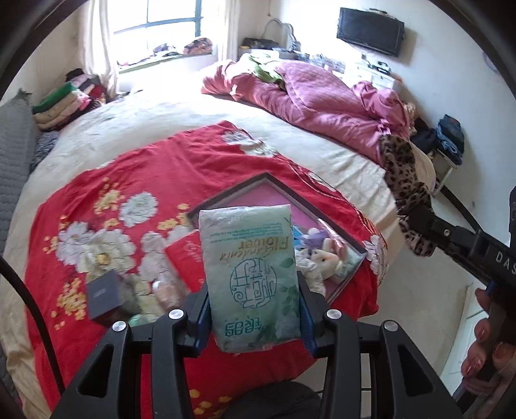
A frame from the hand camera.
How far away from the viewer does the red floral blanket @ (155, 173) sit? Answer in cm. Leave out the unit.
50.1
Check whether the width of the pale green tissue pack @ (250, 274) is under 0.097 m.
yep
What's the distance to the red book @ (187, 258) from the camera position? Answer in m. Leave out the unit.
0.261
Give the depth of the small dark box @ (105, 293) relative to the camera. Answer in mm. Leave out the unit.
236
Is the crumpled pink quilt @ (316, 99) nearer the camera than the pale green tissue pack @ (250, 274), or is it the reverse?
pale green tissue pack
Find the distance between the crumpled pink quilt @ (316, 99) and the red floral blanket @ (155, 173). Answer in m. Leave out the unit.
0.705
